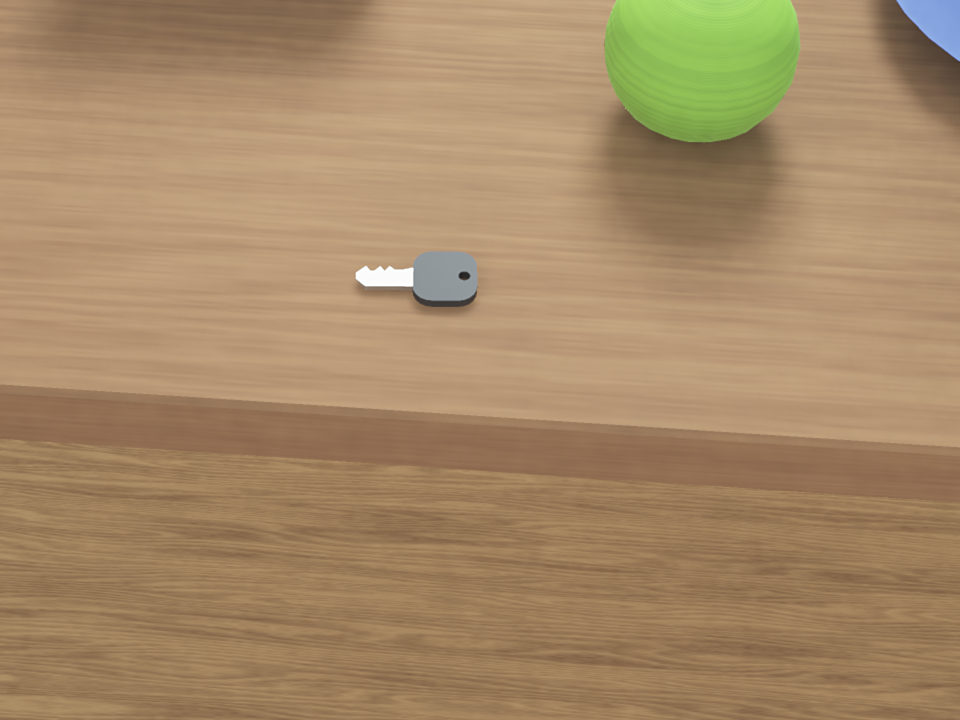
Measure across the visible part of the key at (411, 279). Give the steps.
True span ≈ 4.0 cm
Edge pixels: (356, 279), (476, 279)
Apparent span = 476 - 356 = 120 px
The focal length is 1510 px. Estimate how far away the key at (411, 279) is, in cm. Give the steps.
Depth = focal length × true span / apparent span = 1510 × 4.0 / 120 = 50.3 cm
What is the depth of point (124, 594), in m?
1.327
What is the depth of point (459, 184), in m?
0.533
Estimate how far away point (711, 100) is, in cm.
50.8
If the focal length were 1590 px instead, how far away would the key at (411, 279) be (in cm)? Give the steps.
Depth = focal length × true span / apparent span = 1590 × 4.0 / 120 = 53.0 cm
